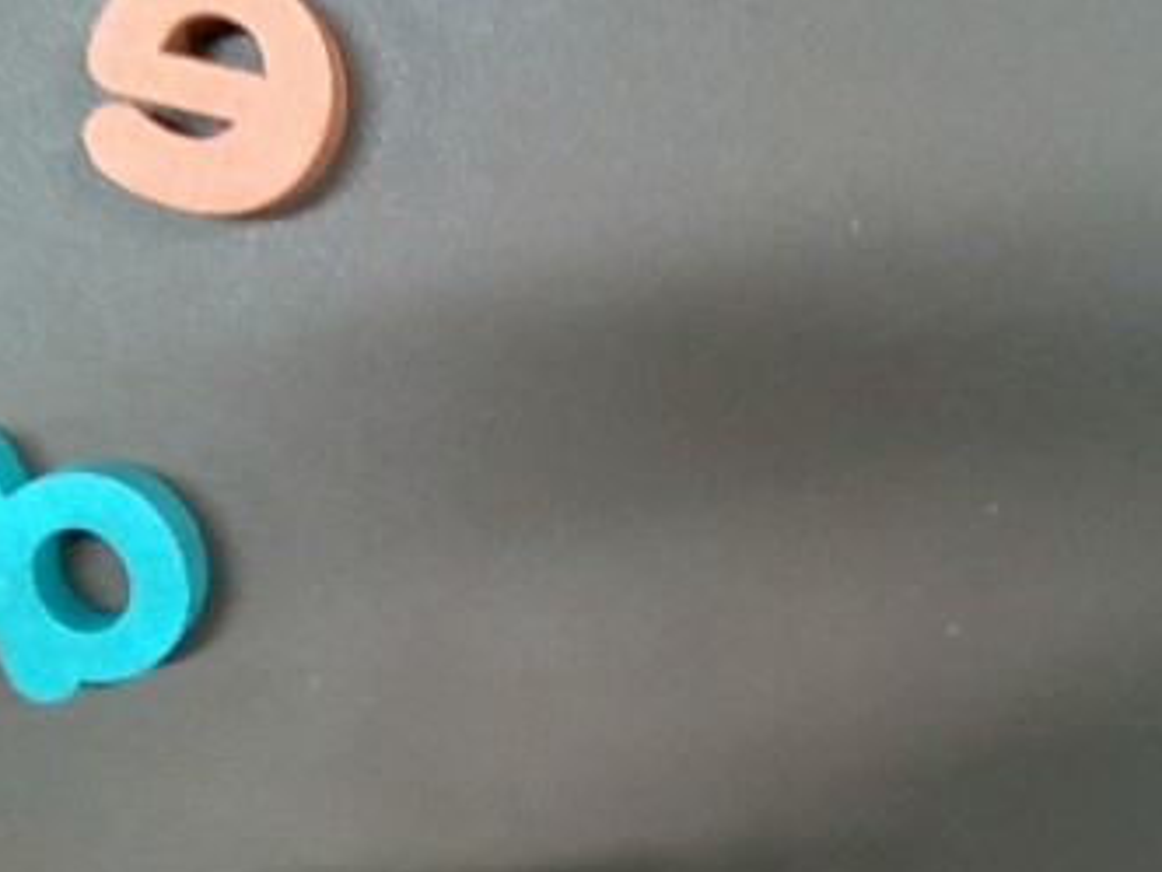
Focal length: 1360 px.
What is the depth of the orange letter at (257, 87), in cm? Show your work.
True size ~ 2.5 cm
Edges: (98, 80), (346, 91)
Size in pixels = sqrt((346 - 98)**2 + (91 - 80)**2) = 248 px
Distance = focal length * true size / size in pixels = 1360 * 2.5 / 248 = 13.7 cm
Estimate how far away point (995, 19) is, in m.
0.14
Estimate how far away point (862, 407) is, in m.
0.15
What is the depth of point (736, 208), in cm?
14.7
